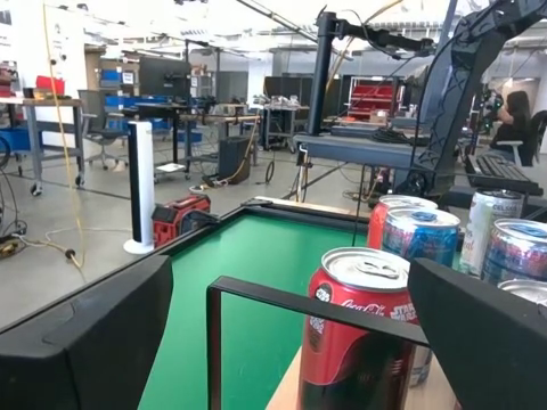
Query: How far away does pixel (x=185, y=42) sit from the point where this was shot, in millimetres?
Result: 4652 millimeters
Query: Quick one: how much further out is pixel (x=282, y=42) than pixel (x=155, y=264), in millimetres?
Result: 4659 millimeters
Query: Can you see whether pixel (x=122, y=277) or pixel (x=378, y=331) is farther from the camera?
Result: pixel (x=378, y=331)
